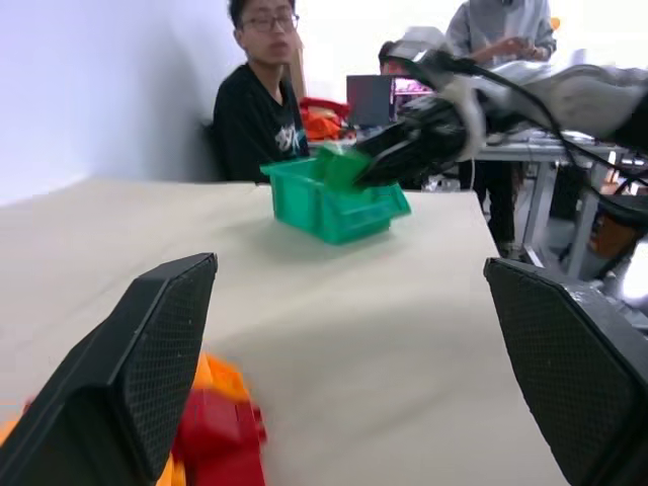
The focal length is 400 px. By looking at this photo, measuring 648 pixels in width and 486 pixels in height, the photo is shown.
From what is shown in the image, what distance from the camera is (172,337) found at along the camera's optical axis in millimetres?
73

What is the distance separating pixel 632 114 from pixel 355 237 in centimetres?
29.4

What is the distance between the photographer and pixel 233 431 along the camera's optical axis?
195 millimetres

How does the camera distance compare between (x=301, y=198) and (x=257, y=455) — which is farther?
(x=301, y=198)

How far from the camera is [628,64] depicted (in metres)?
0.308

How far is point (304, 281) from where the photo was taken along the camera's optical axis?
0.395m

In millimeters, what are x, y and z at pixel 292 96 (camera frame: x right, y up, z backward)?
(-87, 405, -1093)

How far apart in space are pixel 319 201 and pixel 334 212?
0.027 meters

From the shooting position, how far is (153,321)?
0.066 metres

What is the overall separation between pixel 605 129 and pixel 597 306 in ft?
1.091

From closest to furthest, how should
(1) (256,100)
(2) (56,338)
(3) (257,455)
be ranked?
(3) (257,455) → (2) (56,338) → (1) (256,100)

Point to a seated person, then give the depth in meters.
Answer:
(259, 100), 1.007 meters

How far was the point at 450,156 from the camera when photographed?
32.9cm

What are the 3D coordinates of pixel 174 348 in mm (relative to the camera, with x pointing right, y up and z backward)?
(-28, -19, -74)

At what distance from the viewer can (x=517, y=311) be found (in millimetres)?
86

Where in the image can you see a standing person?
(500, 29)

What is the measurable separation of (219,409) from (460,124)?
0.274 m

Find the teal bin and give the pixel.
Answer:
(330,203)

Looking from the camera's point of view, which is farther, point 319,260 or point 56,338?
point 319,260

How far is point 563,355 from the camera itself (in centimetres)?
7.1
